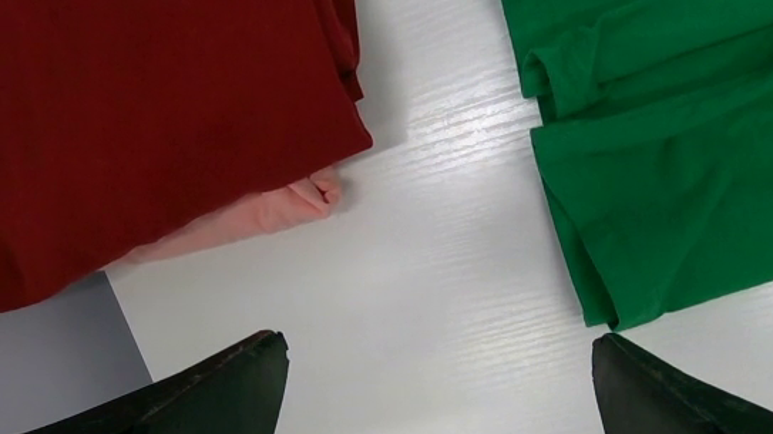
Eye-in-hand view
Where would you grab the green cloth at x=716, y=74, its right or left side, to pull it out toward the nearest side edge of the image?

right

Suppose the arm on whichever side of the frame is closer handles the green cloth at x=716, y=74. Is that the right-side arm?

yes

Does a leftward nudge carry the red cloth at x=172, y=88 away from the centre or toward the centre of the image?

away from the centre

